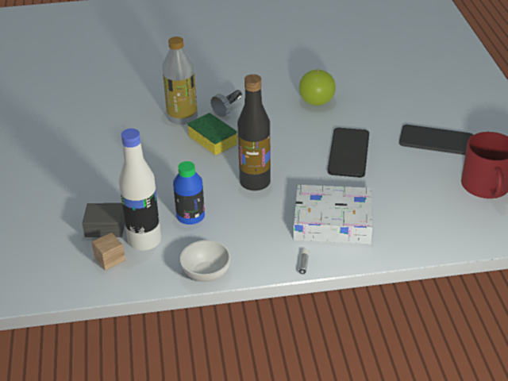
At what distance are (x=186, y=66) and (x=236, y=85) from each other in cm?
21.2

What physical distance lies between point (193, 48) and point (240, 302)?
2.409 feet

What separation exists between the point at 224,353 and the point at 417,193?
2.759 feet

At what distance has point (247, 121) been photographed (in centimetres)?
154.6

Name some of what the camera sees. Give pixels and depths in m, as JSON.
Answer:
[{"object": "bottle", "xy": [188, 194], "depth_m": 1.522}]

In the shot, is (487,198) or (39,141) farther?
(39,141)

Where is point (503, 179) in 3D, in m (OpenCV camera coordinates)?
(0.458, -0.020, 1.583)

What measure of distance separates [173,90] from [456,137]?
1.909 feet

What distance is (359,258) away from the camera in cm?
149.2

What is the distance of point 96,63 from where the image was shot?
6.570 feet

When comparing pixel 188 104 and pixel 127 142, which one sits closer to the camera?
pixel 127 142

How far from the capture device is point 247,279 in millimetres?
1457

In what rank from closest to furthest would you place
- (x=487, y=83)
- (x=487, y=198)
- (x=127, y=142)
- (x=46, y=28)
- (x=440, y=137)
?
1. (x=127, y=142)
2. (x=487, y=198)
3. (x=440, y=137)
4. (x=487, y=83)
5. (x=46, y=28)

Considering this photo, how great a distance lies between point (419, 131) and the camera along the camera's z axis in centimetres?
176.1

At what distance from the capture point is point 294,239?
1528 millimetres

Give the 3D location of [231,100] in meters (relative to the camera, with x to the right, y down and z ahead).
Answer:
(-0.048, -0.191, 1.828)

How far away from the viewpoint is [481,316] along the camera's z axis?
91.57 inches

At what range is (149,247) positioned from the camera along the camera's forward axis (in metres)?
1.516
